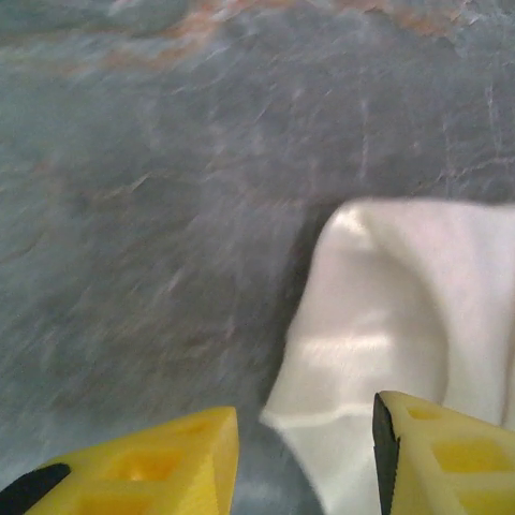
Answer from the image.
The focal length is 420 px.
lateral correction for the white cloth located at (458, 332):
right
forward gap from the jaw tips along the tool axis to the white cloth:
4.0 centimetres
